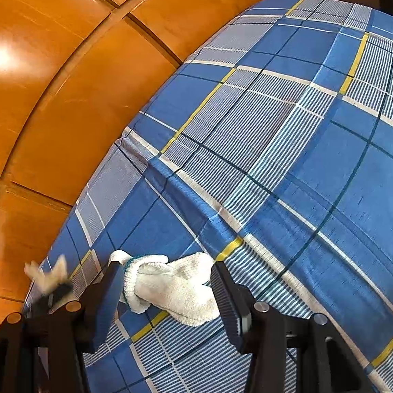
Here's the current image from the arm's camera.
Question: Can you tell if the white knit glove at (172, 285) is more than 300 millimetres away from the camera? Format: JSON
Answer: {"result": false}

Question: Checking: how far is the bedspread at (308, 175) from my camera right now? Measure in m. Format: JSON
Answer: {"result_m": 0.159}

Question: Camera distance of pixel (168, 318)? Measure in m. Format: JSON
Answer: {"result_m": 0.175}

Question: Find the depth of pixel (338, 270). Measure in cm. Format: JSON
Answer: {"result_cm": 11.7}

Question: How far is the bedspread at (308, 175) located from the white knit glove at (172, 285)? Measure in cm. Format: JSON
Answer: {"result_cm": 14.5}

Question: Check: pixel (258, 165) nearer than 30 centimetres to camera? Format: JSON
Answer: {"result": true}

